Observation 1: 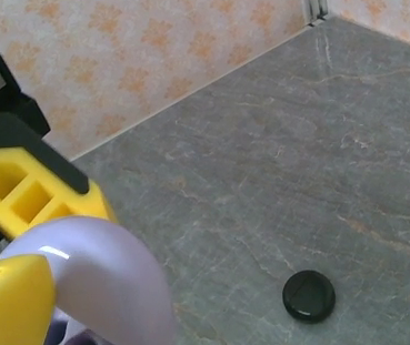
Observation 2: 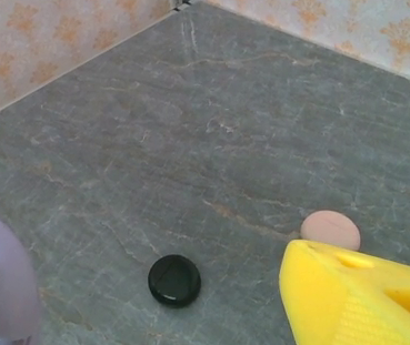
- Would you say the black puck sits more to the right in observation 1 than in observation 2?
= yes
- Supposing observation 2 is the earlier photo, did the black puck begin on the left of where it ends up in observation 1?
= yes
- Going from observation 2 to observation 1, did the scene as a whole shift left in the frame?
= no
